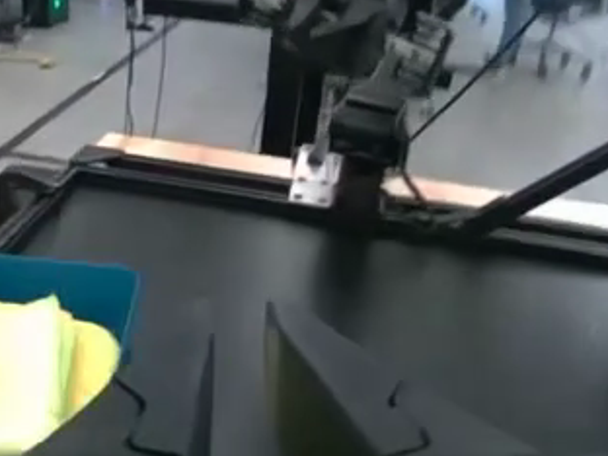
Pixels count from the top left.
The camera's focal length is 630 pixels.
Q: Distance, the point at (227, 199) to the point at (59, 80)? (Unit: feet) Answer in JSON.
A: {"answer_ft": 11.1}
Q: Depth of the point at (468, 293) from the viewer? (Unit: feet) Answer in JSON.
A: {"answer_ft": 2.3}
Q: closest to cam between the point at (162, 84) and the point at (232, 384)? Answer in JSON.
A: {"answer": "point at (232, 384)"}
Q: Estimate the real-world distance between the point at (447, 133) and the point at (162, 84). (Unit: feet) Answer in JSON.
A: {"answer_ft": 5.6}
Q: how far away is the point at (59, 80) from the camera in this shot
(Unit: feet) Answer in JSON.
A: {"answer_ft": 12.3}
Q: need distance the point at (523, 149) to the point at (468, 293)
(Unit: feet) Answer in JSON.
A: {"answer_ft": 9.6}
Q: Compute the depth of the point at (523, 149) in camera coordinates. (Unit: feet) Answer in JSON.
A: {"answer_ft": 11.2}
